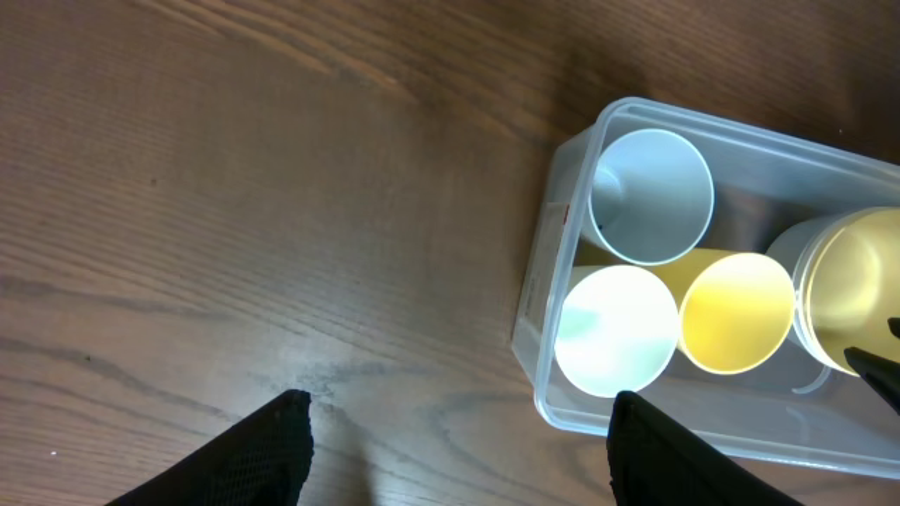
Looking at the container at (x=789, y=180) and the white cup at (x=620, y=323), the one further back is the container.
Edge to edge, the white cup at (x=620, y=323) spans 70 millimetres.
The range from the camera to the yellow cup at (x=733, y=287) is 281 millimetres.
